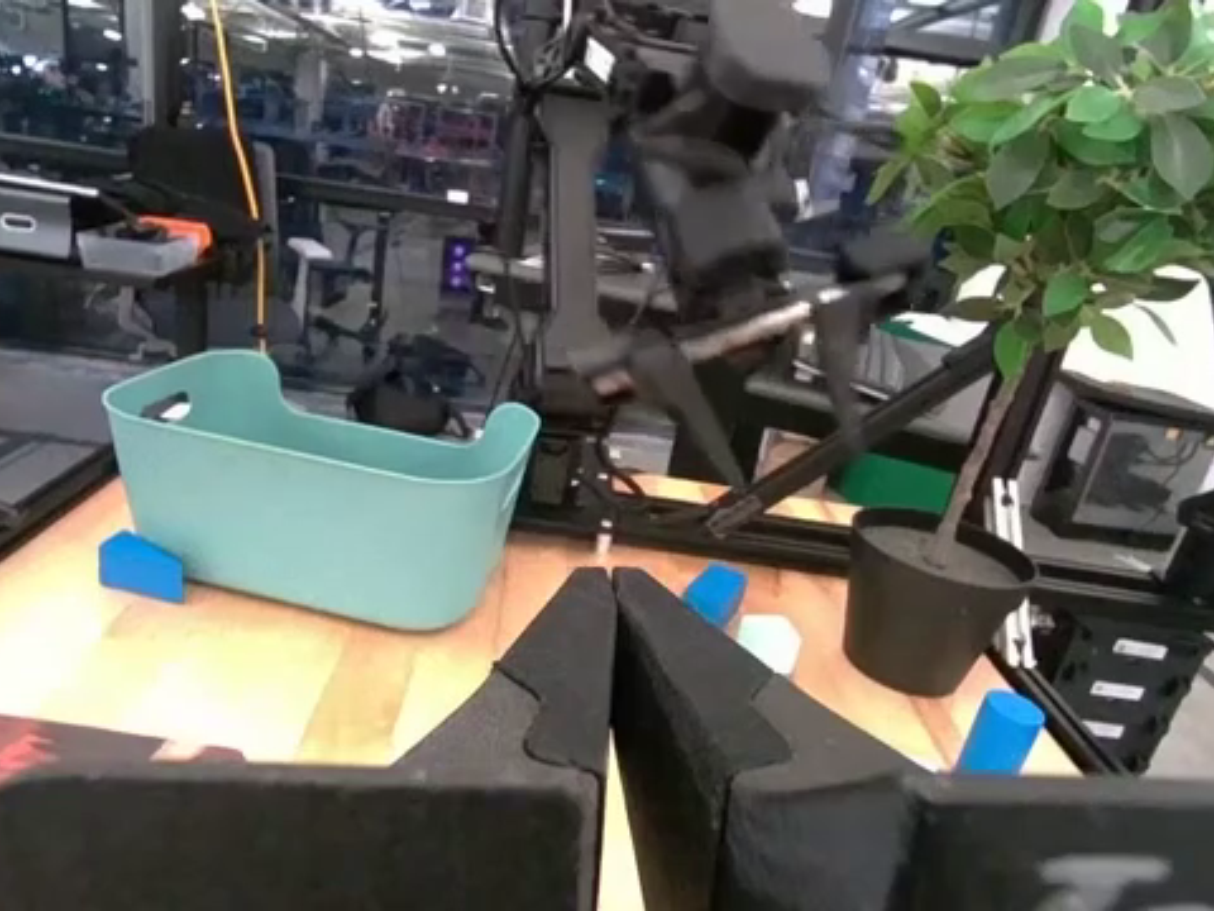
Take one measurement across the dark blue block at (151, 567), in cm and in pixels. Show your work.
Real size: about 5.7 cm
Edges: (98, 555), (182, 574)
Size in the image = sqrt((182 - 98)^2 + (574 - 555)^2) = 86 px
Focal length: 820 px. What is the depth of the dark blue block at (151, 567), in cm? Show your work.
Distance = focal length * real size / size in the image = 820 * 5.7 / 86 = 54.3 cm
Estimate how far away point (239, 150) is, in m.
2.422
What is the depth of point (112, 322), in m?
3.367
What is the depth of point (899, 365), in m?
1.081
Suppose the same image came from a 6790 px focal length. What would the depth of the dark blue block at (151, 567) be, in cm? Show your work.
Distance = focal length * real size / size in the image = 6790 * 5.7 / 86 = 450.0 cm
